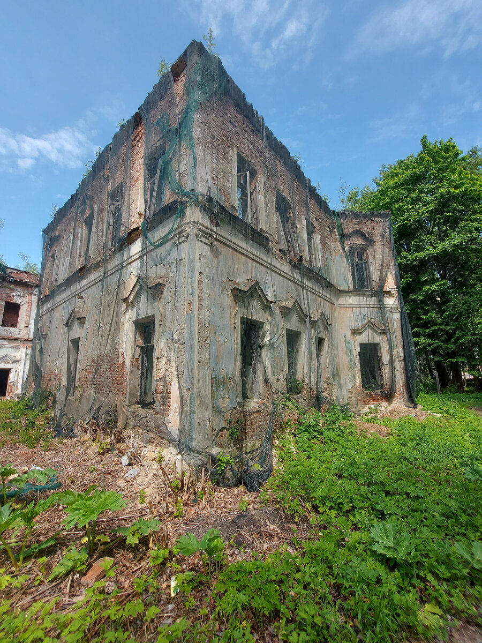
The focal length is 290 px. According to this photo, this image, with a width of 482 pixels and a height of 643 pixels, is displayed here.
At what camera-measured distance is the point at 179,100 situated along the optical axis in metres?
5.94

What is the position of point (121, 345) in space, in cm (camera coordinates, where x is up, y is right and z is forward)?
(-53, -260, 633)

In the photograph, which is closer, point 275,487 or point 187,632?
point 187,632

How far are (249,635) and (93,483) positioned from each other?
330cm

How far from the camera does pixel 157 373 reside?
5.14 meters

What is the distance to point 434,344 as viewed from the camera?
13195mm

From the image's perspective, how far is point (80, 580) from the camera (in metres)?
2.40

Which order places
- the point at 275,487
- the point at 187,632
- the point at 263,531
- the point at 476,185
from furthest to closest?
the point at 476,185, the point at 275,487, the point at 263,531, the point at 187,632

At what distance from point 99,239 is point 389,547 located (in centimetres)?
914

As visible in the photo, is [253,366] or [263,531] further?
[253,366]

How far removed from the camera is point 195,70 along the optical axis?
5617 millimetres

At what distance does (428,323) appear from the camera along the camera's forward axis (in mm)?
13789

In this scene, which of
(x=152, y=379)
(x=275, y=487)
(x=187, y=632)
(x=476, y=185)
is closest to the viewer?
(x=187, y=632)

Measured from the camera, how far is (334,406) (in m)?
8.26

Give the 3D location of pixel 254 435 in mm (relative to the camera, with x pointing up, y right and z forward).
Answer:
(-2123, 245, 5430)

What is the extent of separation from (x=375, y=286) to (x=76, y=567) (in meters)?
11.7

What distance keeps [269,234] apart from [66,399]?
22.9 ft

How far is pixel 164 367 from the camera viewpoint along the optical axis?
501 cm

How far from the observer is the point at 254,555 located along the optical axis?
266 centimetres

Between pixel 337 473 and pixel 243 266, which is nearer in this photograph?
pixel 337 473

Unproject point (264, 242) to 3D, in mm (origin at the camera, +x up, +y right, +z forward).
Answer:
(1840, 555, 6781)

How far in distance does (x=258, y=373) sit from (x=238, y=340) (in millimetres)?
1052

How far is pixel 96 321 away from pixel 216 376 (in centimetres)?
437
